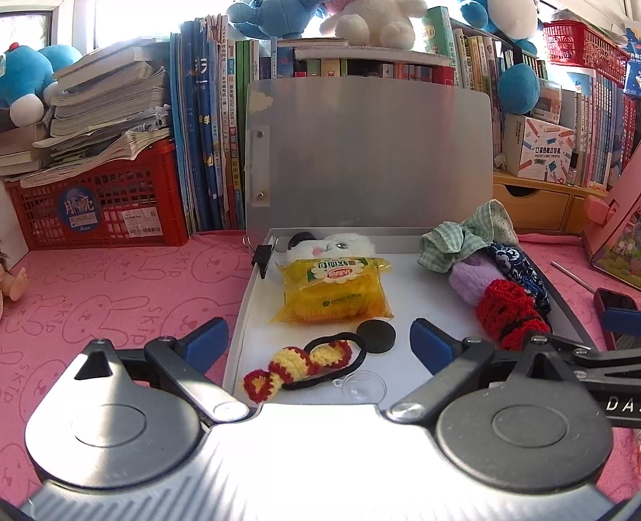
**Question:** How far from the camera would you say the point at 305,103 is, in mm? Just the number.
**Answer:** 334

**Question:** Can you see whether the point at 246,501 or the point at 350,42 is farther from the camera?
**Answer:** point at 350,42

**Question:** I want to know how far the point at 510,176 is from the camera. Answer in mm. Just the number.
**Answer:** 379

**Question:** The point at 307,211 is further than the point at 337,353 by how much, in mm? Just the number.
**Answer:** 156

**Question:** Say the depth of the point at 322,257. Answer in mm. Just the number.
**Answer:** 278

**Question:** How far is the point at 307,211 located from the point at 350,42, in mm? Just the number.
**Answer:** 246

